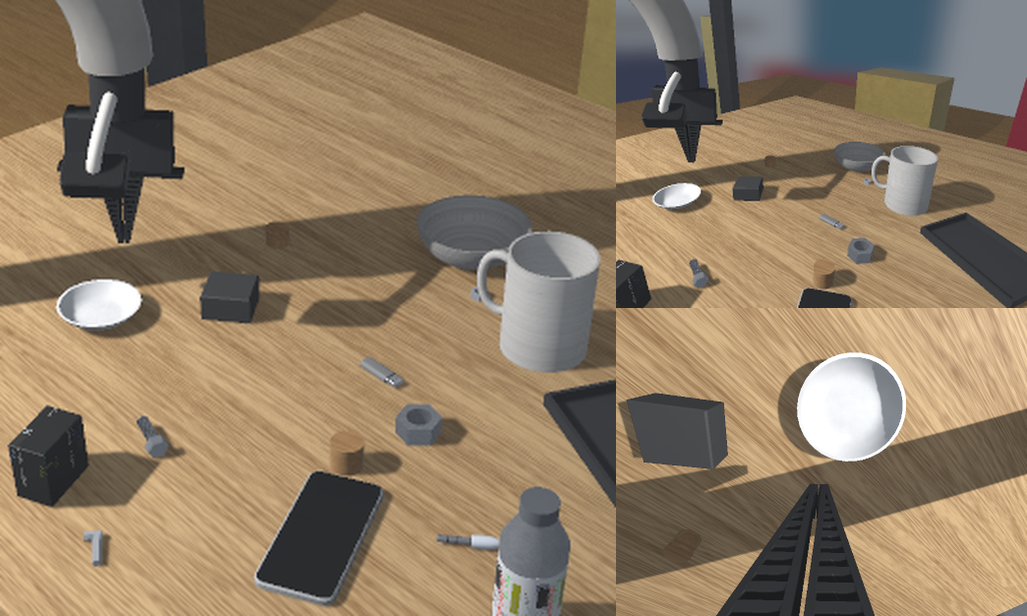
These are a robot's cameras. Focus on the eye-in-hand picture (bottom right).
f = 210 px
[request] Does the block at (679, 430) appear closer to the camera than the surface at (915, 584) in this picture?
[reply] yes
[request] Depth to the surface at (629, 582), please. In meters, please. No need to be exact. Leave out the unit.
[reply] 0.31
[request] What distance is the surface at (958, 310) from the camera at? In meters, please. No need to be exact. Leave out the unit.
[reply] 0.15
